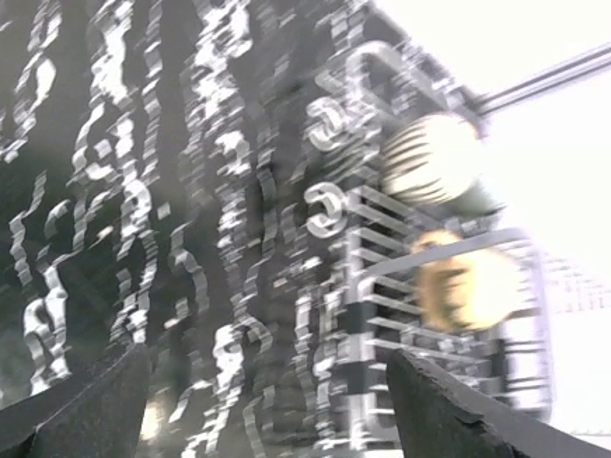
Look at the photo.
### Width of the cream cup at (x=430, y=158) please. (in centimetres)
about 12.0 cm

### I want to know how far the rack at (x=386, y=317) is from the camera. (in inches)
about 26.2 in

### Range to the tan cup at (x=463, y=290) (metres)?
about 0.594 m

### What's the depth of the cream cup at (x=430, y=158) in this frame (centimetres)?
about 58.7 cm

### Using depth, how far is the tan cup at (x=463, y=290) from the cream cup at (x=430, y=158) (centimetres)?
about 14.7 cm

